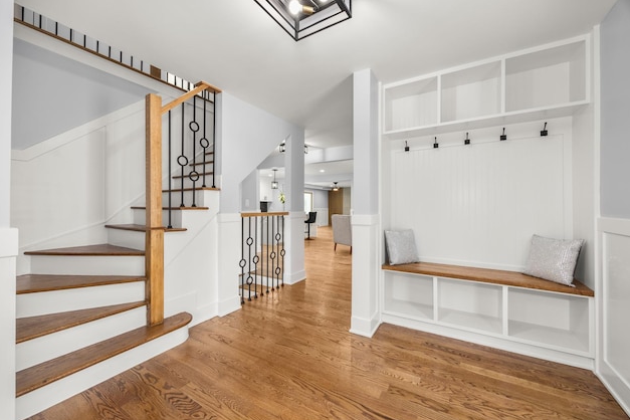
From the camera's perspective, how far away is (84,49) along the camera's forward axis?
2414mm

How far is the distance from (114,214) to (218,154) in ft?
4.32

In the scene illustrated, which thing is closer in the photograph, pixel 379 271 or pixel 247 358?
pixel 247 358

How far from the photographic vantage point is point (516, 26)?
1.71 meters

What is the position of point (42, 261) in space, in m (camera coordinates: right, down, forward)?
(-2.25, 0.43, 2.08)

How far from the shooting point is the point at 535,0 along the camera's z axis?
150 cm

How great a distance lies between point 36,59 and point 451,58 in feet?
11.6

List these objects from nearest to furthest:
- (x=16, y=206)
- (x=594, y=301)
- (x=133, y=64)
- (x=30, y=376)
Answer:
(x=30, y=376)
(x=594, y=301)
(x=16, y=206)
(x=133, y=64)

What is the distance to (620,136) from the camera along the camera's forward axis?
150cm

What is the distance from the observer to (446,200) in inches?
99.1

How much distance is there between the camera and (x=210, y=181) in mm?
2799

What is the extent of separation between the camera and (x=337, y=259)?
540 cm

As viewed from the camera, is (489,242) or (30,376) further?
(489,242)

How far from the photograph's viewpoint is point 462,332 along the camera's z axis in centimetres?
215

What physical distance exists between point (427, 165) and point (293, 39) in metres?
1.70

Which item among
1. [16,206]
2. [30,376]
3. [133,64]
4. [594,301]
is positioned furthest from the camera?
[133,64]

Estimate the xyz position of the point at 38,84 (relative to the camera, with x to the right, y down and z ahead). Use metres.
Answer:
(-2.39, -1.08, 2.19)

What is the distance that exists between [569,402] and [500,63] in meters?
2.36

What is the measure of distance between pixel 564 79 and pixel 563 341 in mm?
2042

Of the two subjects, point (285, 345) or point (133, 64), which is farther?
point (133, 64)

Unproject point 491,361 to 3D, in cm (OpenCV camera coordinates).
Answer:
(130, 111, 184)

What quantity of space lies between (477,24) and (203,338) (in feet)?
10.3

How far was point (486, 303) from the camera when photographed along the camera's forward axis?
235 centimetres
